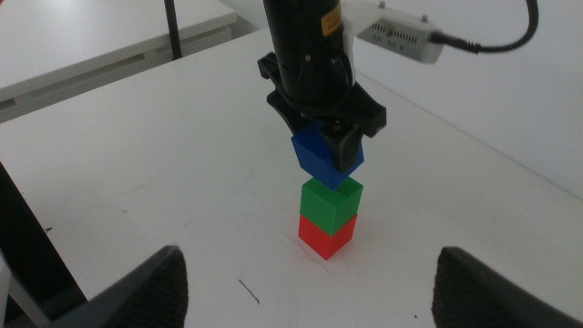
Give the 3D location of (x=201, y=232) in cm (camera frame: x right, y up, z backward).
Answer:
(-11.6, -8.9, -53.2)

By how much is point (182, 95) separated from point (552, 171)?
0.611 m

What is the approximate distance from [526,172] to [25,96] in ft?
2.787

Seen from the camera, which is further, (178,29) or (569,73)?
(178,29)

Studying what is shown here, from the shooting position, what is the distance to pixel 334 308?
472mm

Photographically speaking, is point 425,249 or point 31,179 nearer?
point 425,249

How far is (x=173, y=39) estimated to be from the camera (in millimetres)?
832

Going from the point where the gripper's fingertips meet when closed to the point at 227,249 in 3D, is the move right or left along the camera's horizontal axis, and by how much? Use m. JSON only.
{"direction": "left", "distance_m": 0.088}

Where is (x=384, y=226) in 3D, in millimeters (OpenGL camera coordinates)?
(126, -85, -560)

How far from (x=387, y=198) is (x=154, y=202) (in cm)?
32.7

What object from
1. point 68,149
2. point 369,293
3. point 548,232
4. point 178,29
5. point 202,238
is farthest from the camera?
point 178,29

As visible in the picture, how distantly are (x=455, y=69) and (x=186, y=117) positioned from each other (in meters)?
0.446

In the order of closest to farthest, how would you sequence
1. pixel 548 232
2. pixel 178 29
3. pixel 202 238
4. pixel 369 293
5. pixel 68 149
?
pixel 369 293 → pixel 202 238 → pixel 548 232 → pixel 68 149 → pixel 178 29

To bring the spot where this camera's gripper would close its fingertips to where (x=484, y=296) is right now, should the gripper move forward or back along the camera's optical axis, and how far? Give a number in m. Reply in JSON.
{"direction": "back", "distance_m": 0.027}

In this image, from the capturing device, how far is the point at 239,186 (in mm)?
591

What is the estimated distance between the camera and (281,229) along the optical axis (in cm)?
54.4

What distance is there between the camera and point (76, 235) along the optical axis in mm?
519

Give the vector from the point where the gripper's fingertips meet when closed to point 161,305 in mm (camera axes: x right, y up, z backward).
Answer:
(-37, -2, 21)

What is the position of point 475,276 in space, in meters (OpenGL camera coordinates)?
(0.043, -0.026, -0.096)

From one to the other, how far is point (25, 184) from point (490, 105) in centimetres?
69.1

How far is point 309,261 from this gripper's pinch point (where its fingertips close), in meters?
0.404

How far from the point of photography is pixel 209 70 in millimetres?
789

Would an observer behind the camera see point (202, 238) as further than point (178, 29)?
No

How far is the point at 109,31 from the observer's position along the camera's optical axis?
84.3 centimetres

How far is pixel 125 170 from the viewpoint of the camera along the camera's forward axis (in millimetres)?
599

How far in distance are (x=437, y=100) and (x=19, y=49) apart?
0.775m

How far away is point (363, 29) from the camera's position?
0.321 meters
